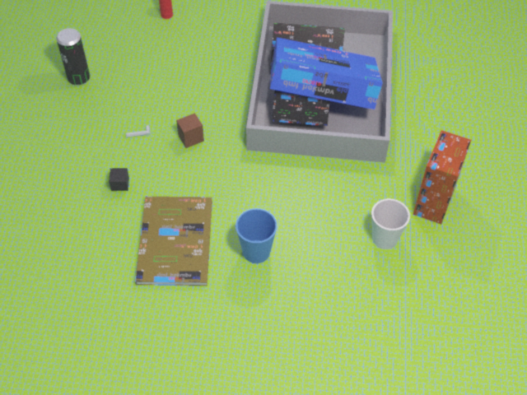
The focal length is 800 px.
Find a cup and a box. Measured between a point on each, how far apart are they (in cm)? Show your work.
Cup: at (256, 230), depth ≈ 157.6 cm
Box: at (325, 73), depth ≈ 165.1 cm
Gap across the image ≈ 35.2 cm
Depth gap = 165.1 − 157.6 = 7.5 cm
Distance = √(gap across the image² + depth gap²) = √(35.2² + 7.5²) = 36.0 cm
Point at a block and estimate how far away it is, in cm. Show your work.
Position in the image: (118, 179)
Edges: (118, 168), (118, 190)
Span in the image = 190 − 168 = 22 px
Actual span ≈ 4.6 cm
Distance from the camera = focal length × actual span / span in the image = 800 × 4.6 / 22 = 167.3 cm
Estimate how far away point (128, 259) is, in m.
1.574
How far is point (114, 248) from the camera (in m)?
1.590
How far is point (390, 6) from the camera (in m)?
2.007
